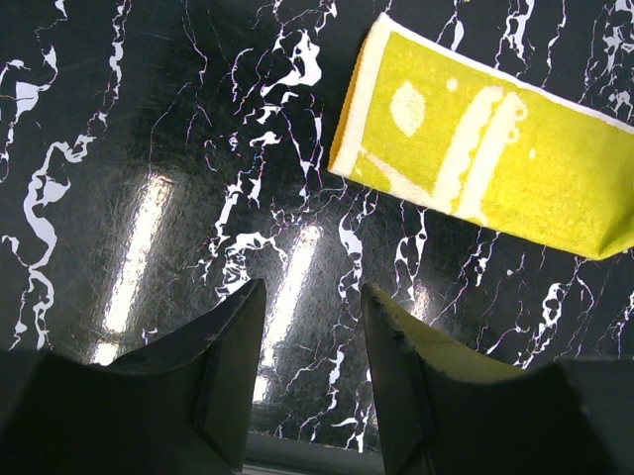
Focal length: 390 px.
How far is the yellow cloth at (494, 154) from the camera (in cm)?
33.7
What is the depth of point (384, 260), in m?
0.323
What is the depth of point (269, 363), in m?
0.311
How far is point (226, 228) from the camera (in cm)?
28.9
